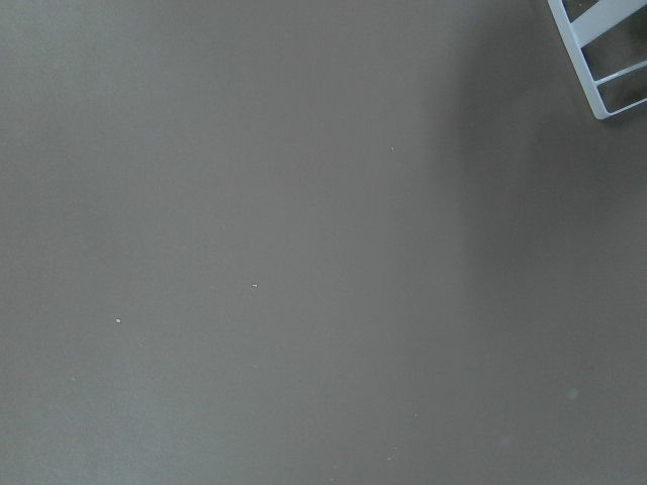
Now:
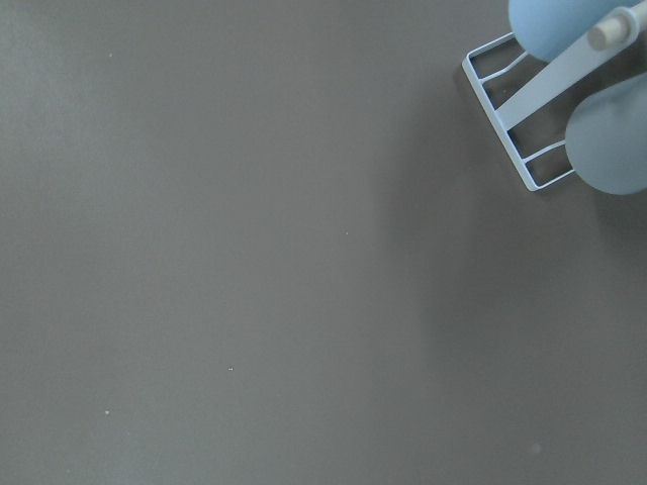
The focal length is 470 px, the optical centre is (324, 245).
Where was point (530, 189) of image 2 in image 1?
[598, 117]
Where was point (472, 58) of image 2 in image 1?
out of view
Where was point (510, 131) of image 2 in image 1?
[583, 49]
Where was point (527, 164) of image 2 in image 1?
[599, 87]
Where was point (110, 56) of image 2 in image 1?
out of view
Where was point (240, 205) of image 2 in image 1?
[277, 107]
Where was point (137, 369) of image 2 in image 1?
[154, 277]
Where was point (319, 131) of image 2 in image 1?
[372, 31]
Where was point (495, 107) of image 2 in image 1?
[571, 20]
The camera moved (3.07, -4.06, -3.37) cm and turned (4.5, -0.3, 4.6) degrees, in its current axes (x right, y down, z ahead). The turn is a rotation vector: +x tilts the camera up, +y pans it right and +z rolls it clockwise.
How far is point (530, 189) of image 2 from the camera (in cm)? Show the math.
Match in image 1: (598, 117)
Lens distortion: small
Without the rotation = (598, 117) rotated by (-4.5, 0.3, -4.6) degrees = (586, 134)
Shift in x = 586 - 530 = 56 px
Pixels from centre = 586 - 324 = 262 px
Depth = (focal length * move right - pixels from centre * move ahead) / shift = (470 * 3.07 - 262 * (-3.37)) / 56 = (1442.9 - (-882.94)) / 56 = 2325.84 / 56 = 41.5 cm
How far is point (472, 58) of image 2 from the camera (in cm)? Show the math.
Match in image 1: out of view, so can't triangulate
Estimated depth ~ 41.4 cm
